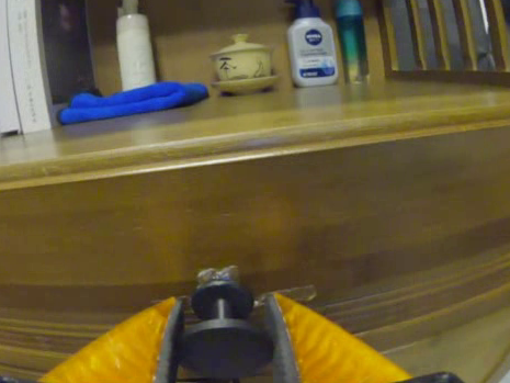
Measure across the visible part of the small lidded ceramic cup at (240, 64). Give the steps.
Physical span: about 7.0 cm
Endpoints: (212, 65), (272, 63)
Span in pixels = sqrt((272 - 212)^2 + (65 - 63)^2) = 60 px
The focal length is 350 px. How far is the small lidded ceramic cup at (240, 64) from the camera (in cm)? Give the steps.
Distance from the camera = focal length * physical span / span in pixels = 350 * 7.0 / 60 = 40.8 cm
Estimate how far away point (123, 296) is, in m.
0.139
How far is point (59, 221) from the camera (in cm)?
13.0
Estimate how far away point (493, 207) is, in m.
0.134
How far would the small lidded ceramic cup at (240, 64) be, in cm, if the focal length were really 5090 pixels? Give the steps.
Distance from the camera = focal length * physical span / span in pixels = 5090 * 7.0 / 60 = 593.8 cm
